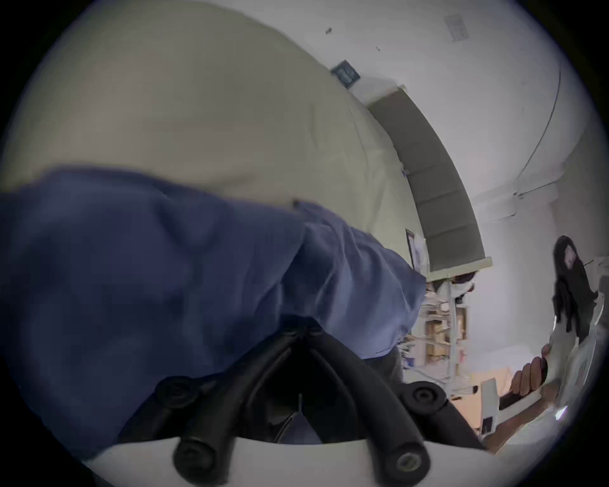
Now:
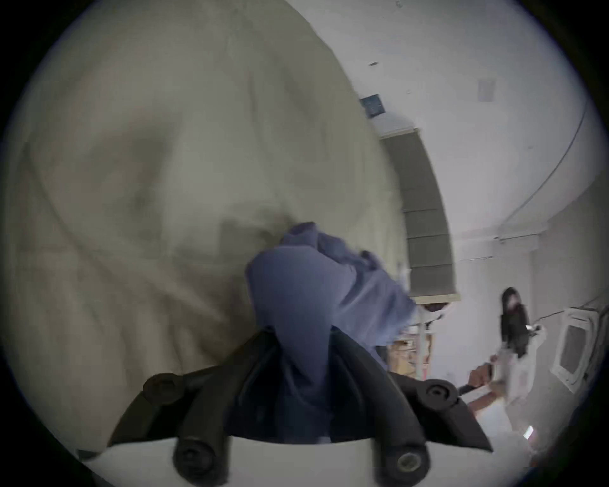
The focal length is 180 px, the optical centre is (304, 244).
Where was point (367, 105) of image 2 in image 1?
[338, 74]
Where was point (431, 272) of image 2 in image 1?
[451, 238]
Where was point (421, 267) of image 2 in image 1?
[437, 235]
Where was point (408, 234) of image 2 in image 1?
[416, 199]
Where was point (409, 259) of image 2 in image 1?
[422, 227]
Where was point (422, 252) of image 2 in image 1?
[436, 217]
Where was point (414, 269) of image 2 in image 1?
[429, 238]
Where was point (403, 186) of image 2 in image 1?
[399, 148]
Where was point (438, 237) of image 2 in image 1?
[451, 195]
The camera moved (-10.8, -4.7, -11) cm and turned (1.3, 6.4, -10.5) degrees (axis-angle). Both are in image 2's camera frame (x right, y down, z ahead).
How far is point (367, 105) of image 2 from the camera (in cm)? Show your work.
In image 1: (338, 74)
Lens distortion: too large to triangulate
Depth ≈ 91.5 cm
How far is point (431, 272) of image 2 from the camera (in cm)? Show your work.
In image 1: (451, 238)
Lens distortion: too large to triangulate
Depth ≈ 79.5 cm
